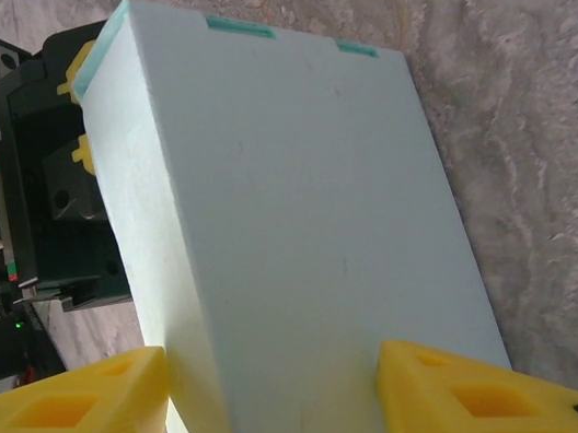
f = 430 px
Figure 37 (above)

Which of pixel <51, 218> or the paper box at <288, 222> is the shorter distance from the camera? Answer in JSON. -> {"answer": "paper box at <288, 222>"}
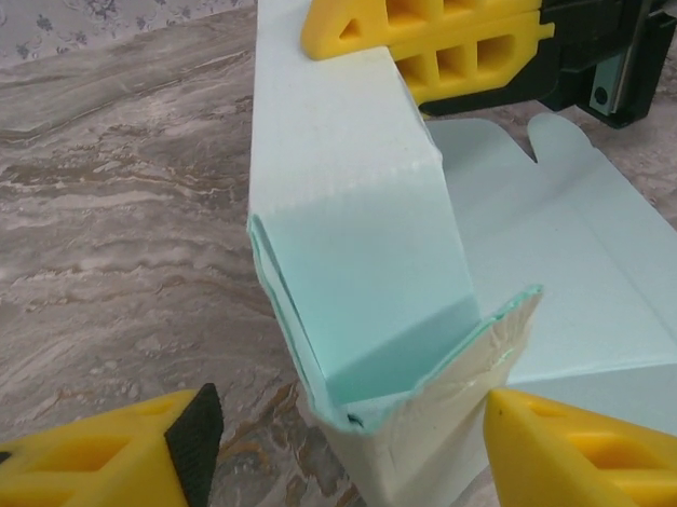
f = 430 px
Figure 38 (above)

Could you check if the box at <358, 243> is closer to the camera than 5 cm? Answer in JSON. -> {"answer": false}
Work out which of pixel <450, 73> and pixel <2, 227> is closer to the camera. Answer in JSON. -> {"answer": "pixel <450, 73>"}
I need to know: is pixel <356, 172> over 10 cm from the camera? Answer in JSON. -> {"answer": false}
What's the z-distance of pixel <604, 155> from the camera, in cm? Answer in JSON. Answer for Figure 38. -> {"answer_cm": 27.2}
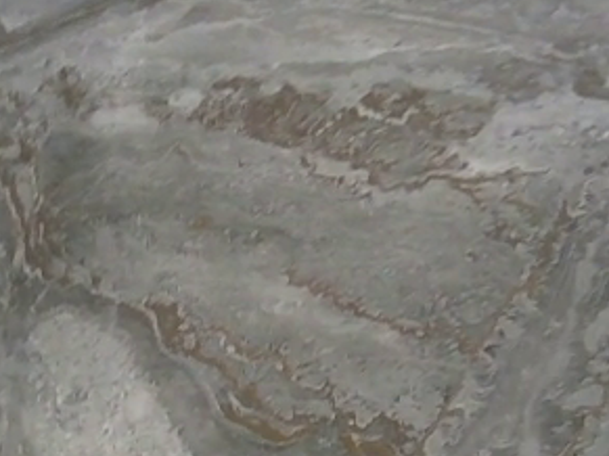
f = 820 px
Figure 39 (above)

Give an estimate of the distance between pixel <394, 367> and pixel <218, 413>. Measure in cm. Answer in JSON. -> {"answer_cm": 6.1}
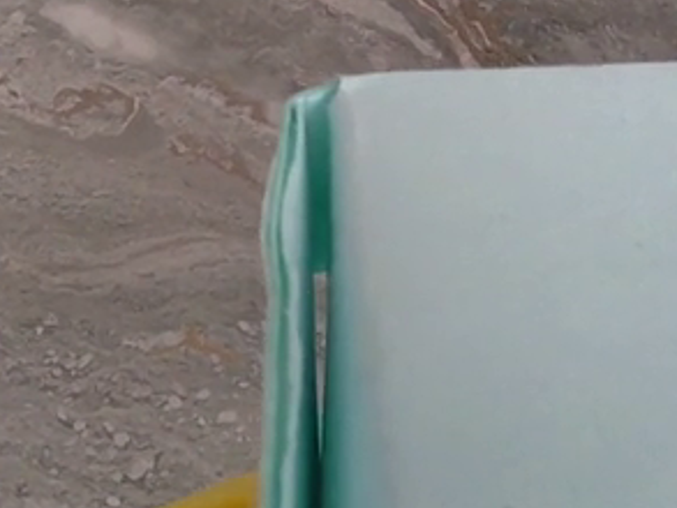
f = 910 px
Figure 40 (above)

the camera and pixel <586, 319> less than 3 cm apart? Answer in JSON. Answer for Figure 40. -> {"answer": false}
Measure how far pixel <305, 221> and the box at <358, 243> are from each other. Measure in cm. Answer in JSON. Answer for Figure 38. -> {"answer_cm": 1.1}
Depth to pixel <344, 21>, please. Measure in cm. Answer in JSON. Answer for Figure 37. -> {"answer_cm": 16.6}
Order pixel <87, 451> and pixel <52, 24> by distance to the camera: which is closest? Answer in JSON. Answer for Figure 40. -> {"answer": "pixel <87, 451>"}
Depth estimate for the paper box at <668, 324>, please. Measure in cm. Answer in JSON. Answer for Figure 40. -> {"answer_cm": 6.6}
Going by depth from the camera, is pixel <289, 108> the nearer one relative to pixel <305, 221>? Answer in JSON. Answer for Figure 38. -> {"answer": false}
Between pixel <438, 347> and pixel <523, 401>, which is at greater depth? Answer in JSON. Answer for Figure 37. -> {"answer": "pixel <438, 347>"}
